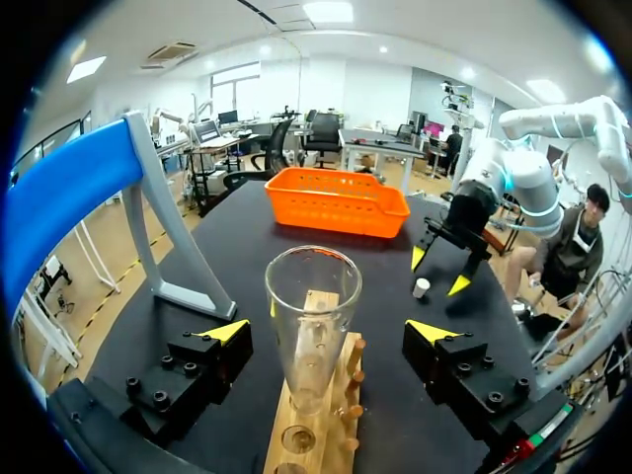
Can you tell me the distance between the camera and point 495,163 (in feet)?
0.911

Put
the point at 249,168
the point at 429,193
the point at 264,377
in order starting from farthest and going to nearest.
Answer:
the point at 249,168 > the point at 429,193 > the point at 264,377

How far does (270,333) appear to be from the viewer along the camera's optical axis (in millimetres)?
244

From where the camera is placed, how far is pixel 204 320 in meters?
0.244

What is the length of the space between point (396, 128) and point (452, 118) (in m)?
3.114

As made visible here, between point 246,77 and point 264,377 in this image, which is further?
point 246,77

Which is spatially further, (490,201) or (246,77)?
(246,77)

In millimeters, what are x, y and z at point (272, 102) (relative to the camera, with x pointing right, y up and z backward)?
(-1360, 3615, -4199)

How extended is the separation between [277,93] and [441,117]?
4110 mm

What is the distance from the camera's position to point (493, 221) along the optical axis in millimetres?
2361

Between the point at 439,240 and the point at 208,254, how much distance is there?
1.632ft

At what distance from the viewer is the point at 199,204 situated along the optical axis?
6.523ft

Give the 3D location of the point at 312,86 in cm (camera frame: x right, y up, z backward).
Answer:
(-33.3, 380.5, -389.4)

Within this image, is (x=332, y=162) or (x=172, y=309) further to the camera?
(x=332, y=162)

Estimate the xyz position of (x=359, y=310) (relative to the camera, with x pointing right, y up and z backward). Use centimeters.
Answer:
(4.7, -8.9, -28.2)

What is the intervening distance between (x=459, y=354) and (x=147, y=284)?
1.418 ft

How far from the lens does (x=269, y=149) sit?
3.761ft

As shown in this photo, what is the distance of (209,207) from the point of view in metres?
2.058

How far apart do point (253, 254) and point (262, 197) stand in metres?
0.255

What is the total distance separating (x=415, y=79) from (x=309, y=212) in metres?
5.456

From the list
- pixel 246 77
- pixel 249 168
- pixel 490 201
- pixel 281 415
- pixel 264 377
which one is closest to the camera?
pixel 281 415

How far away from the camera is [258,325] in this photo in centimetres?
25.1

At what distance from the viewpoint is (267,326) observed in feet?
0.825
